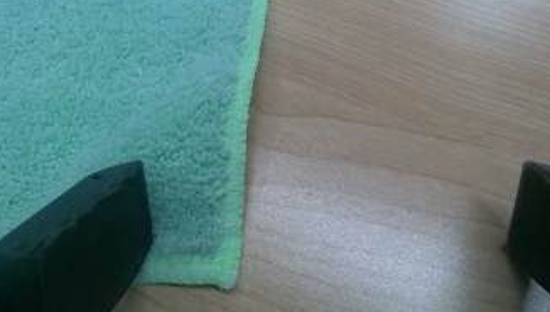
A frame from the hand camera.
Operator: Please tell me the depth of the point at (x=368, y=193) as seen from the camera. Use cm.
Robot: 10.1
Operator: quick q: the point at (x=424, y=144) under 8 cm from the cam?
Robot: no
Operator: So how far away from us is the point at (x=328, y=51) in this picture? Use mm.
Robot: 124
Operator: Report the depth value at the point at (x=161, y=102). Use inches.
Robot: 4.0
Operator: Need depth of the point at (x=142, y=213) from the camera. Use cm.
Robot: 8.2
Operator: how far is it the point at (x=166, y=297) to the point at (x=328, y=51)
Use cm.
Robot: 9.0
